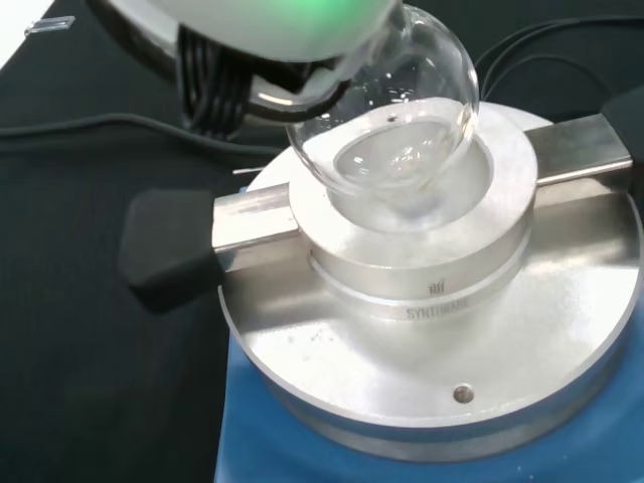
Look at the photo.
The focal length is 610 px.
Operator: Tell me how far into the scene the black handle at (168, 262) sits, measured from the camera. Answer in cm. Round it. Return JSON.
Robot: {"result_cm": 19}
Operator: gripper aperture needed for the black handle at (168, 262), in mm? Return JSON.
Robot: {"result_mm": 28}
